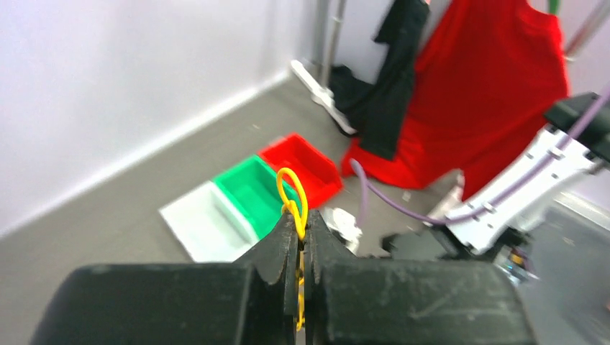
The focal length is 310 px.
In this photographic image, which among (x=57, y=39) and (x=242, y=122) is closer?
(x=57, y=39)

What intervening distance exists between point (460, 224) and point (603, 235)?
1.978 ft

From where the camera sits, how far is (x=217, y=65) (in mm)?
837

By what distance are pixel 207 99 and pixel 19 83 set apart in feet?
1.340

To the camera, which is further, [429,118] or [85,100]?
[429,118]

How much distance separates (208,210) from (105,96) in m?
0.329

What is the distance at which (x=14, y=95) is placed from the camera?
546 millimetres

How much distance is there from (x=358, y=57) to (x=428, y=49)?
286 mm

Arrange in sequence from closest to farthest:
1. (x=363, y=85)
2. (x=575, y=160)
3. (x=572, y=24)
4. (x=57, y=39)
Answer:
(x=575, y=160), (x=57, y=39), (x=572, y=24), (x=363, y=85)

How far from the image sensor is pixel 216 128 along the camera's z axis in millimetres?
889

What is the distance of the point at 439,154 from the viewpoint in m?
0.748

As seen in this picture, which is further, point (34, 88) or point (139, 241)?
point (139, 241)

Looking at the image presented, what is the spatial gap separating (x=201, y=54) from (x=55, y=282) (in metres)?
0.589

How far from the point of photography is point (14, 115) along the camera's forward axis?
561 millimetres

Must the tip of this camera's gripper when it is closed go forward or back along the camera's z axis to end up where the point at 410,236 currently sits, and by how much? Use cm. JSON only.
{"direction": "forward", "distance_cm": 23.3}

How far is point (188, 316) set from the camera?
0.102 ft

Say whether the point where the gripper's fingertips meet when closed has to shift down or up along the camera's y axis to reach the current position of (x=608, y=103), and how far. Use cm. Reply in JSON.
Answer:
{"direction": "up", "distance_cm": 9.9}

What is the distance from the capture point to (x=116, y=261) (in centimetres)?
63.3

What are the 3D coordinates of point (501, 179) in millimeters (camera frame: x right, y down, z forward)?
(251, 6, 395)

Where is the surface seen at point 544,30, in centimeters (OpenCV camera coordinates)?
(38.0, -22.8, 48.7)

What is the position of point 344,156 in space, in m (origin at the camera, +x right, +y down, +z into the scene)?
(0.109, -0.050, 0.846)

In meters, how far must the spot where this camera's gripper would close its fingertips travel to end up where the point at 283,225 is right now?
0.035

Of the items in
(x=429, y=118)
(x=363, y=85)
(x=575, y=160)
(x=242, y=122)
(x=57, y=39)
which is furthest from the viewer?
(x=363, y=85)

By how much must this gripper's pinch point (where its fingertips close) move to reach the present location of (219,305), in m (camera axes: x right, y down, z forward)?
(-0.006, -0.004, -0.118)

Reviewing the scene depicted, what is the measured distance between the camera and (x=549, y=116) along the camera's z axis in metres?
0.363

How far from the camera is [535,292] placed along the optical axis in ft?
2.101

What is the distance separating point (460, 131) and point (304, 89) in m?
0.505
